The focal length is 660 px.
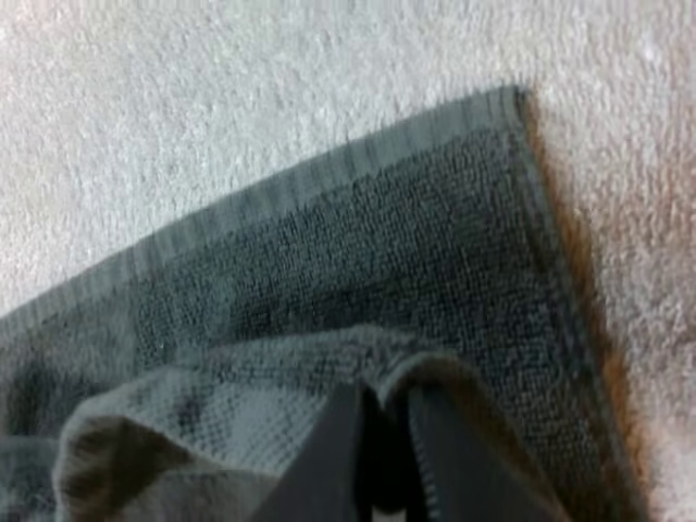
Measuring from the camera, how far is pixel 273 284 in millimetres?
162

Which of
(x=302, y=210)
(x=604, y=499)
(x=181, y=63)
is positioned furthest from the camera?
(x=181, y=63)

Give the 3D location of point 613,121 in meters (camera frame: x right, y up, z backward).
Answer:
(0.056, 0.032, -0.145)

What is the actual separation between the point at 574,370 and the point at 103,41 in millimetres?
200

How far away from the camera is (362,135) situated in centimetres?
14.9

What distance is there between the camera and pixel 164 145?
225 millimetres

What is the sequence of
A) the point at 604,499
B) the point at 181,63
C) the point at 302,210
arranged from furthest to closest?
the point at 181,63, the point at 302,210, the point at 604,499

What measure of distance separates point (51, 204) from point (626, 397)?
0.230m

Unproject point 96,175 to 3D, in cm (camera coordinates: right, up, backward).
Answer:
(-9.7, 3.5, -24.8)

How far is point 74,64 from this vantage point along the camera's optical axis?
25.0 cm

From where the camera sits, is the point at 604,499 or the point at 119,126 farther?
the point at 119,126

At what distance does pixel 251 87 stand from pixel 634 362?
135mm

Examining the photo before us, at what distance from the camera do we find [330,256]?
0.499 feet

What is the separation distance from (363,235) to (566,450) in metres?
0.060

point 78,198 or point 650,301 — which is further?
point 78,198

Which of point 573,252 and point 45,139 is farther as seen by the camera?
point 45,139

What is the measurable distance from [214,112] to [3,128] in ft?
0.414

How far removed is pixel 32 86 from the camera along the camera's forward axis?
0.874 feet

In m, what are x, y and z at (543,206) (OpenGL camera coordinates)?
(0.035, 0.012, -0.126)

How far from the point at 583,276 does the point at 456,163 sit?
33 millimetres

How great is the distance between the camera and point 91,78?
0.245m

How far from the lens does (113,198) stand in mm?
244

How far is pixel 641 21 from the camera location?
0.460 ft
